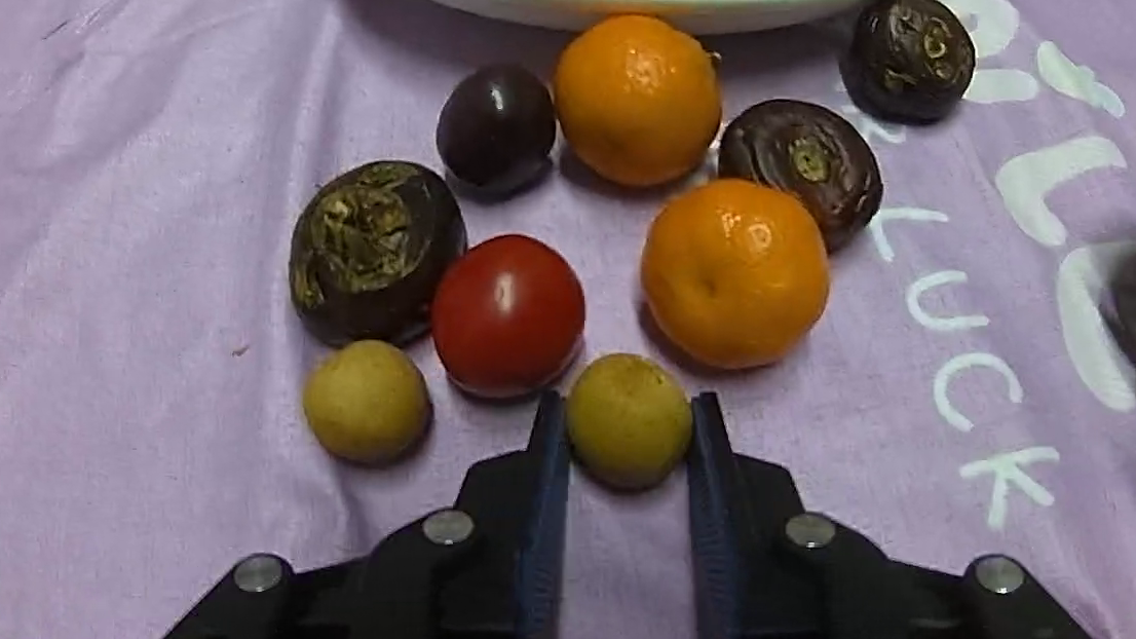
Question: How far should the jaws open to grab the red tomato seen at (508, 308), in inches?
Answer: around 1.2 in

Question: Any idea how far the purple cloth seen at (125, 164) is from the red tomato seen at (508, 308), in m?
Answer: around 0.150 m

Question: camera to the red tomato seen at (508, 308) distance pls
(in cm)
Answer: around 11.3 cm

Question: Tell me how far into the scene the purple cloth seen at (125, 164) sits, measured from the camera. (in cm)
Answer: around 15.4 cm

